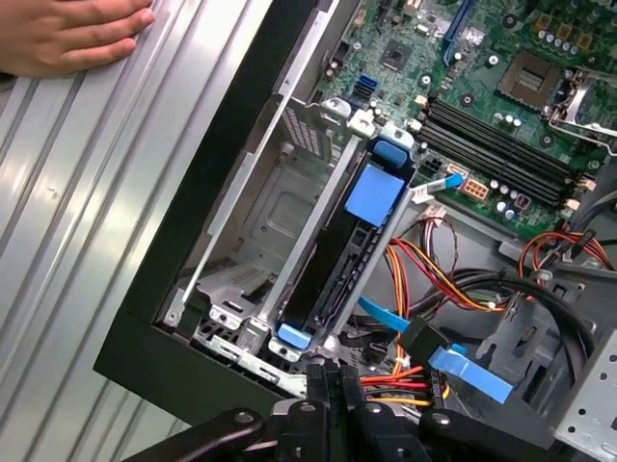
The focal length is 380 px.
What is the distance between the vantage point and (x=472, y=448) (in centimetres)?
9.1

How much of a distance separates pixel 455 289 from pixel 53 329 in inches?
14.81

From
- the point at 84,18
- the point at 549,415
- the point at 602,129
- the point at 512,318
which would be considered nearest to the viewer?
the point at 549,415

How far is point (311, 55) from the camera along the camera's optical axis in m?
0.183

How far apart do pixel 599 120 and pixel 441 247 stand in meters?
0.167

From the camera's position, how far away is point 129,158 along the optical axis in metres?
0.364

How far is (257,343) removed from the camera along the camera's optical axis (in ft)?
0.669

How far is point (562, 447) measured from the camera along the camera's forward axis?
7.86 inches

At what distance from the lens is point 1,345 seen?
377 mm

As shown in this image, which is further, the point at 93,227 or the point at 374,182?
the point at 93,227

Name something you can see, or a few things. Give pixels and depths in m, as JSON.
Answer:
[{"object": "disk", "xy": [332, 269], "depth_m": 0.198}]

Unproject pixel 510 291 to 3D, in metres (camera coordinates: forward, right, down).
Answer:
(0.314, 0.168, 0.046)

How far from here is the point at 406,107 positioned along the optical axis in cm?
32.7

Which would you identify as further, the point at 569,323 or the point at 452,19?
the point at 452,19

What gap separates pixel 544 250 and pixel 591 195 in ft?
0.210

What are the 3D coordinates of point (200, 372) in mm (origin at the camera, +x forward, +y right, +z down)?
(184, -53, 66)

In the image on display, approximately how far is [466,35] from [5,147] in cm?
44.5

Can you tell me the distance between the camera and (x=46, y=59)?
0.345m
